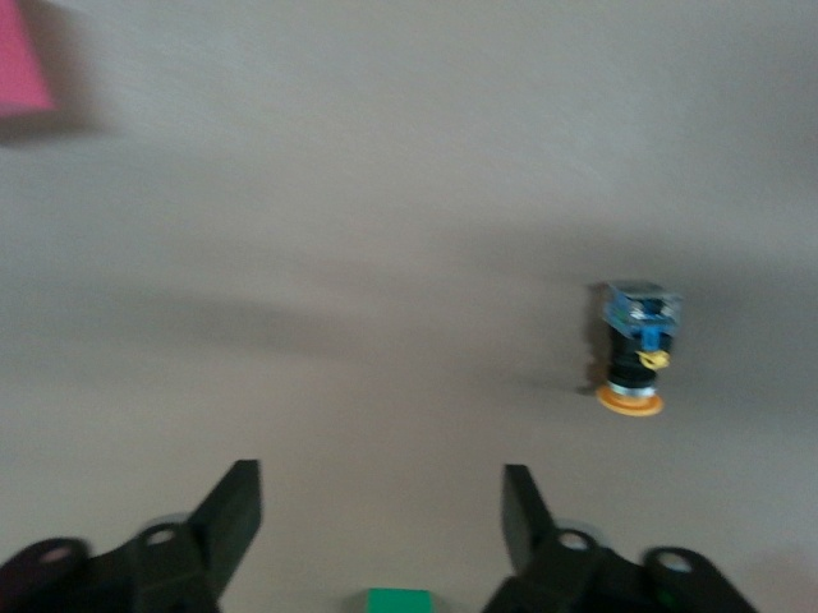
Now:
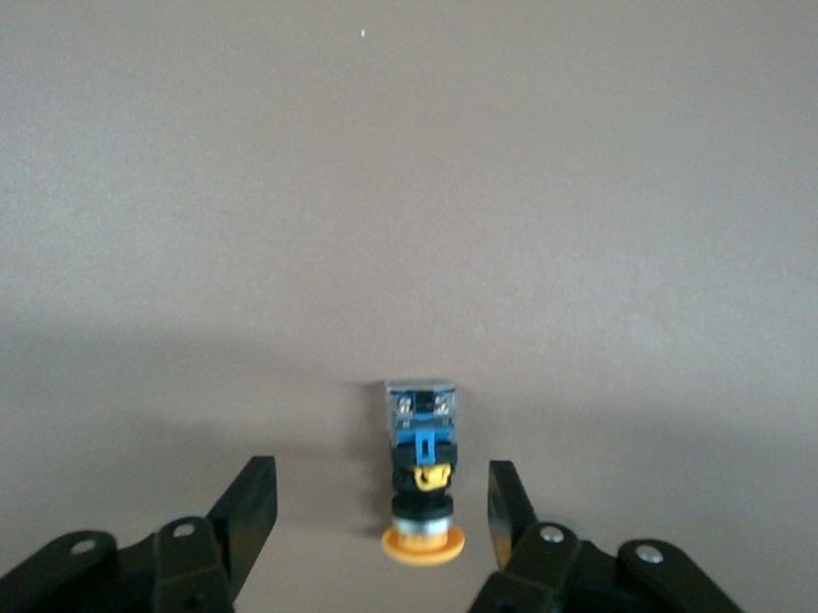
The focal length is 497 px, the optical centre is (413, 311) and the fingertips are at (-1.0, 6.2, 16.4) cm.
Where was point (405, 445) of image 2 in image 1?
[634, 336]
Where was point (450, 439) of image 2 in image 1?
[671, 333]
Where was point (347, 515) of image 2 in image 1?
[574, 379]
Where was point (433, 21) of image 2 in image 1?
out of view
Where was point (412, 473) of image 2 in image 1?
[636, 355]
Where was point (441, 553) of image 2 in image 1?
[644, 409]
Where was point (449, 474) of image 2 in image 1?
[669, 358]
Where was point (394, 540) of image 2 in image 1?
[607, 397]
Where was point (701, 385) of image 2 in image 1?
out of view
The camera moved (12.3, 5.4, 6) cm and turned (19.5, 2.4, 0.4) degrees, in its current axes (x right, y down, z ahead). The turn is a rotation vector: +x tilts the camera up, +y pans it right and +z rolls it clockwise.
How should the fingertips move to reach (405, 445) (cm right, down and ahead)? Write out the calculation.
Same point in image 1: (634, 336)
Lens distortion: small
Without the rotation = (634, 336) rotated by (-19.5, -2.4, -0.4) degrees = (626, 512)
Disparity in x = 626 − 405 = 221 px
Pixels from centre = 626 − 413 = 213 px
Depth = (focal length × move right − pixels from centre × move ahead) ÷ disparity = (497 × 12.3 − 213 × 6) ÷ 221 = (6113.1 − 1278) ÷ 221 = 4835.1 ÷ 221 = 21.9 cm
Right of the camera = (x − centre x) × depth ÷ focal length = (405 − 413) × 21.9 ÷ 497 = -0.4 cm
Down from the camera = (y − centre y) × depth ÷ focal length = (445 − 311) × 21.9 ÷ 497 = 5.9 cm
Offset = (right, down, depth) − fingertips = (-0.4, 5.9, 21.9) − (-1.0, 6.2, 16.4) = (0.6, -0.3, 5.5) cm
Would closing now pinch that exact spot? no
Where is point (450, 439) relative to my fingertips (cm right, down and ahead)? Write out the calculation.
Same point in image 1: (671, 333)
Lens distortion: small
Without the rotation = (671, 333) rotated by (-19.5, -2.4, -0.4) degrees = (664, 508)
Disparity in x = 664 − 450 = 214 px
Pixels from centre = 664 − 413 = 251 px
Depth = (focal length × move right − pixels from centre × move ahead) ÷ disparity = (497 × 12.3 − 251 × 6) ÷ 214 = (6113.1 − 1506) ÷ 214 = 4607.1 ÷ 214 = 21.5 cm
Right of the camera = (x − centre x) × depth ÷ focal length = (450 − 413) × 21.5 ÷ 497 = 1.6 cm
Down from the camera = (y − centre y) × depth ÷ focal length = (439 − 311) × 21.5 ÷ 497 = 5.5 cm
Offset = (right, down, depth) − fingertips = (1.6, 5.5, 21.5) − (-1.0, 6.2, 16.4) = (2.6, -0.7, 5.1) cm
Would closing now pinch that exact spot? no
